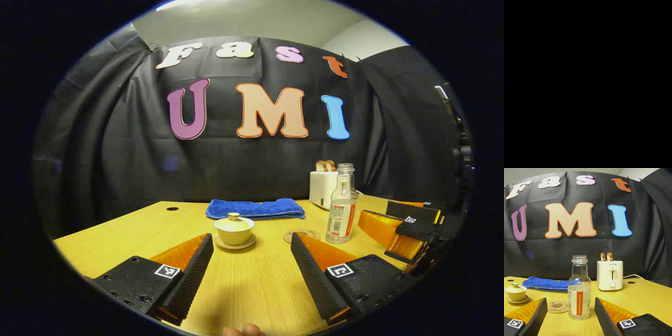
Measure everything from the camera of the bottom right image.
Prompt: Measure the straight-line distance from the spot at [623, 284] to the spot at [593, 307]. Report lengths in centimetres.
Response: 34

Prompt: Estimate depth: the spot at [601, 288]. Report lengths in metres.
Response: 0.46

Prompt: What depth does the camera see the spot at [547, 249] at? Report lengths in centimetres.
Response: 65

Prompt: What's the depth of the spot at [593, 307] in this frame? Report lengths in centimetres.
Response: 29

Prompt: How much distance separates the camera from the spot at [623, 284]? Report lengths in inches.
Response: 22

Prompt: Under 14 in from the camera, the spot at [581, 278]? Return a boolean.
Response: true

